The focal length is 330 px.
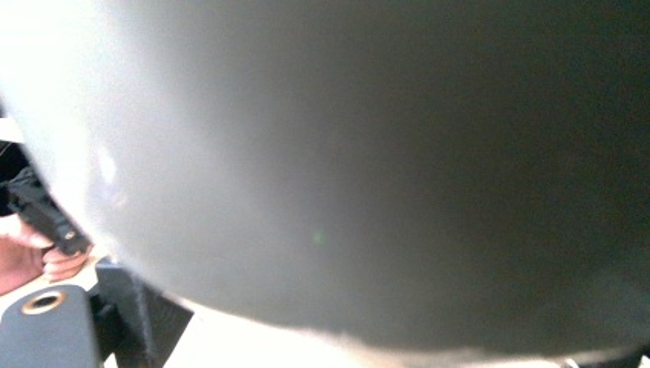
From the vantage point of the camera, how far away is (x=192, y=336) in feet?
1.024

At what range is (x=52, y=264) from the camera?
13.58 inches

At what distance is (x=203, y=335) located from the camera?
0.314 metres

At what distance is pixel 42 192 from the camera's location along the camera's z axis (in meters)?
0.287

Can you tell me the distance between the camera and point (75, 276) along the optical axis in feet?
1.204

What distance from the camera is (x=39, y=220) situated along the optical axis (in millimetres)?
285

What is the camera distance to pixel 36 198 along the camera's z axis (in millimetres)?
282

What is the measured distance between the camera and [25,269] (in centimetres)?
35.1

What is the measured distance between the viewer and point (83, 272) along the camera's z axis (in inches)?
14.68
